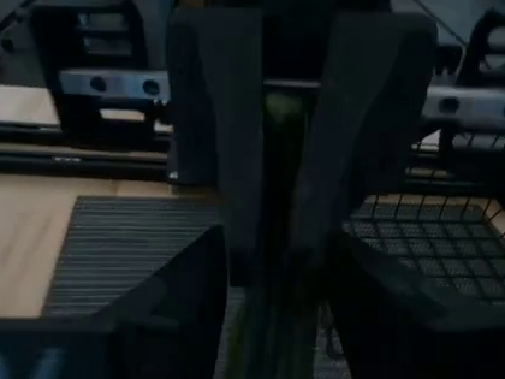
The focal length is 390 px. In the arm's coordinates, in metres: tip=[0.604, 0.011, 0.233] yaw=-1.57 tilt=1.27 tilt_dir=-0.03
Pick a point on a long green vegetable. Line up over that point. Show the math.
Long green vegetable: at (278, 273)
Spot straight below the gripper: below the picture
Gap right in the picture ≈ -0.003 m
Gap up in the picture ≈ -0.015 m (measured in the arm's xy plane; from this camera angle, the point appears above the landing spot)
Picture right, in the arm's axes = (cos(yaw), sin(yaw)) = (cos(-1.57), sin(-1.57)) = (0.001, -1.000)
Picture up, in the arm's axes = (-sin(yaw), cos(yaw)) = (1.000, 0.001)
Move = gap right * picture right + gap up * picture up = -0.003 * (0.001, -1.000) + (-0.015) * (1.000, 0.001) = (-0.015, 0.003) m
Goal = tip + move = (0.604, 0.011) + (-0.015, 0.003) = (0.589, 0.014) m
Distance to move = sqrt((-0.015)^2 + 0.003^2) = 0.015 m
Lined up before the move (within 0.02 m)? 0.015 < 0.02, so yes
